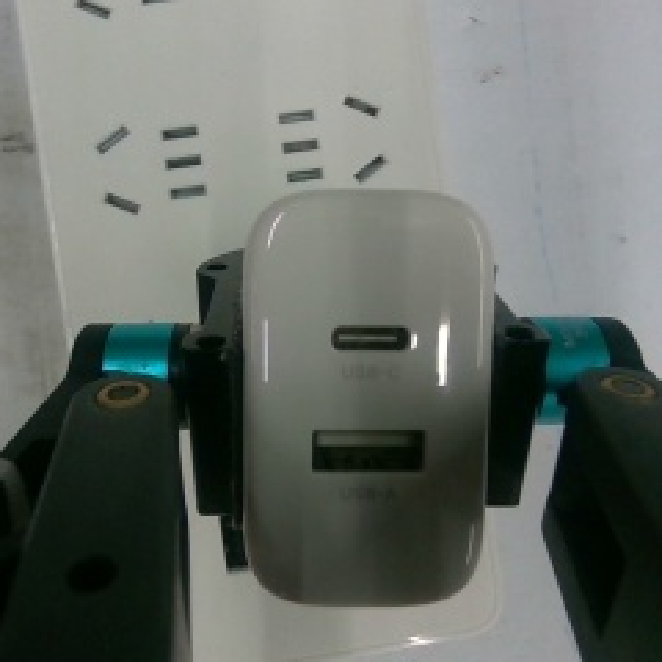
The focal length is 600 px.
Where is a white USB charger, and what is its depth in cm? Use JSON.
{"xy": [368, 406], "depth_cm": 8.4}
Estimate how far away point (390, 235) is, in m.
0.083
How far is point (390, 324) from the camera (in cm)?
8.4
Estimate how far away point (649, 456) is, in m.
0.065
